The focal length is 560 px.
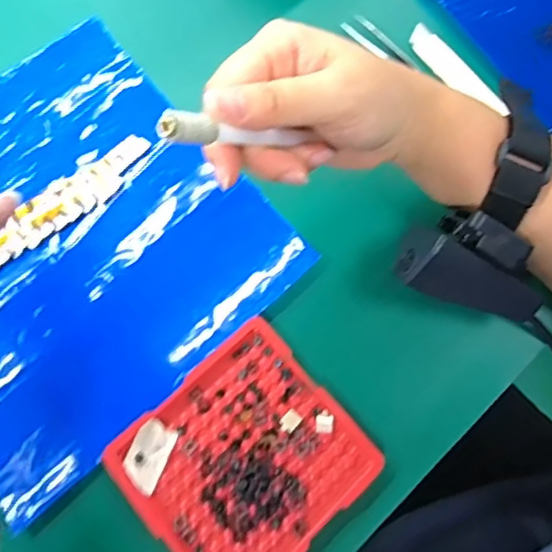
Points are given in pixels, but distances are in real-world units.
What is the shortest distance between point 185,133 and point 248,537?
20.1 cm

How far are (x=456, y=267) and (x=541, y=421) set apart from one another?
327 millimetres

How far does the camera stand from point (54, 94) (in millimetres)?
363

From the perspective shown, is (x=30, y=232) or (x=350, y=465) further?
(x=30, y=232)

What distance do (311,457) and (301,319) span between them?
69mm

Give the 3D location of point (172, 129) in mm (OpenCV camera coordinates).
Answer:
(-34, -49, 188)

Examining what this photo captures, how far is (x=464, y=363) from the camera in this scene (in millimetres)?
317

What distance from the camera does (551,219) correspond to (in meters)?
0.255

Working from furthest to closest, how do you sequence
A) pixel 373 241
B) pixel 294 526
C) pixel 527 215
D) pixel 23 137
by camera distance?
pixel 23 137, pixel 373 241, pixel 294 526, pixel 527 215

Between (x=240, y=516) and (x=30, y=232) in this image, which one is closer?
(x=240, y=516)

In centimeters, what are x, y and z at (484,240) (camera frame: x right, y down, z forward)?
(9.6, -1.6, 25.2)

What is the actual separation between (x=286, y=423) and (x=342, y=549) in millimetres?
63

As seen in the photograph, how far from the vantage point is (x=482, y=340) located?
317 millimetres

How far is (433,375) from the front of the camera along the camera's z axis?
315 millimetres

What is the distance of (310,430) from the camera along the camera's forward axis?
30.2 centimetres

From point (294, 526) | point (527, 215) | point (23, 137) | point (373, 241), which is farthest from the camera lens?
point (23, 137)

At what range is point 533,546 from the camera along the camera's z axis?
34.7 cm

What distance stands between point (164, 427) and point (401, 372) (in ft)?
0.414

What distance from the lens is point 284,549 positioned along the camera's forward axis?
29.1 centimetres

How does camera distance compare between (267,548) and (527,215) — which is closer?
(527,215)

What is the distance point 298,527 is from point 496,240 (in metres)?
0.166

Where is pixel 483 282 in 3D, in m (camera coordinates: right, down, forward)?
(0.101, 0.003, 0.267)

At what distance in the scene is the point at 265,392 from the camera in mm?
309
